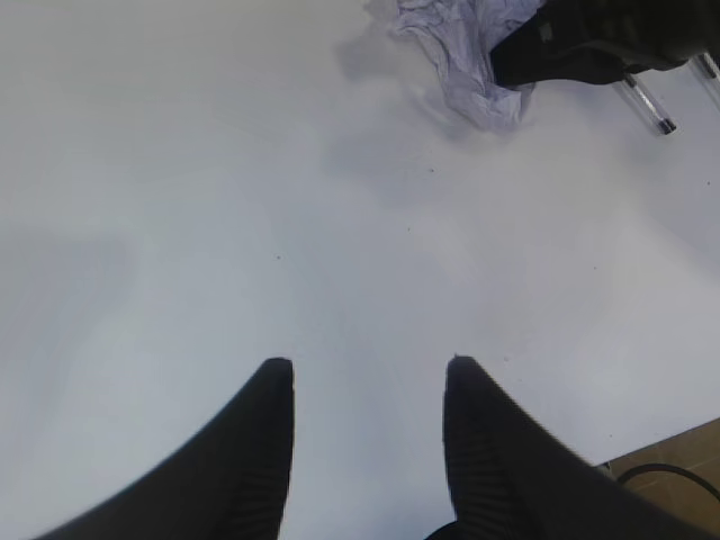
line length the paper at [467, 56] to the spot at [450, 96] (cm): 3.7
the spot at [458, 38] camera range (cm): 31.1
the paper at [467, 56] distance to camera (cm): 30.9
